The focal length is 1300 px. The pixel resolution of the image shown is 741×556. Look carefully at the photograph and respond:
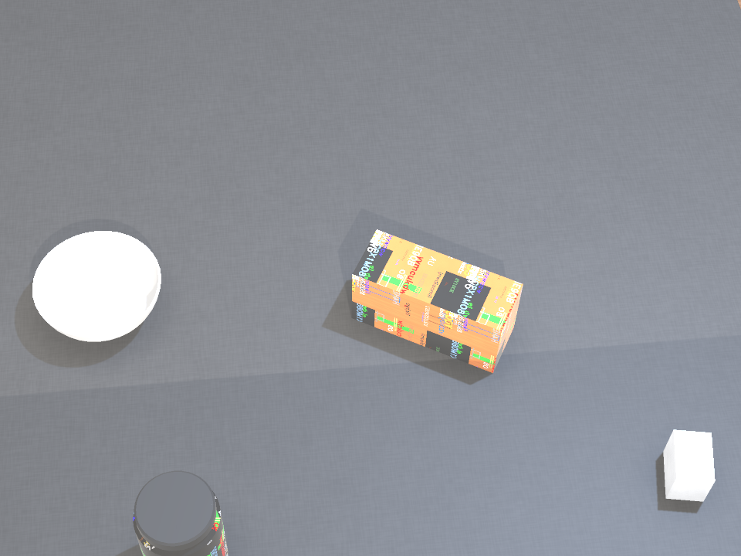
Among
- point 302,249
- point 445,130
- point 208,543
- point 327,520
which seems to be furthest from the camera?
point 445,130

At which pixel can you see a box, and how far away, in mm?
(434, 300), 1334 mm

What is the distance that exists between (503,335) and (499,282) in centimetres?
5.5

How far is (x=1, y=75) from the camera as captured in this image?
1.608 metres

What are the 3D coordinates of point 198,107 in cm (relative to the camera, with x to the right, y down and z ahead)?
(-21.0, -20.8, 158.6)

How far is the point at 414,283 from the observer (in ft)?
4.413

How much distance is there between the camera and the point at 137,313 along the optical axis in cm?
140.9

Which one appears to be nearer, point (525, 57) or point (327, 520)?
point (327, 520)

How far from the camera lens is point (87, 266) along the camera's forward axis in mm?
1434

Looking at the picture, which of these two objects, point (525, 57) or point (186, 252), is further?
point (525, 57)

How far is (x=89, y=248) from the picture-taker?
4.685ft

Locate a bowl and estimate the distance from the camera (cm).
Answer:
(96,286), 143.4 cm

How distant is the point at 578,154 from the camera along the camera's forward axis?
155.9 cm

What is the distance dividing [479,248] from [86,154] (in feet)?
1.573

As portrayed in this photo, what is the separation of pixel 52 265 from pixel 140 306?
105 mm

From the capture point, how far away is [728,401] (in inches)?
54.19

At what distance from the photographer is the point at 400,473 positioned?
1.322 m

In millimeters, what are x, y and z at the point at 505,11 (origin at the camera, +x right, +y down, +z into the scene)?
(175, -345, 1688)

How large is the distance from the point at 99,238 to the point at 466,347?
417mm
